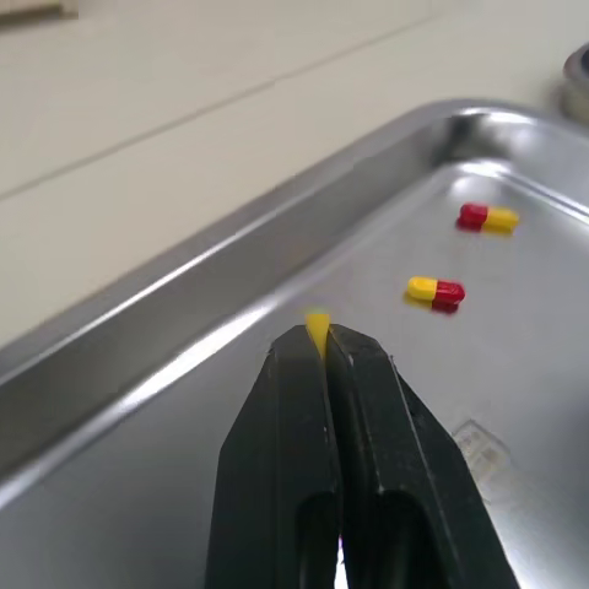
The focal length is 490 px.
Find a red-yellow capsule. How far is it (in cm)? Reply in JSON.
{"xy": [477, 217], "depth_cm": 20.3}
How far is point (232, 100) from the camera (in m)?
0.275
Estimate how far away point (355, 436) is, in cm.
6.6
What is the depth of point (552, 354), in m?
0.164
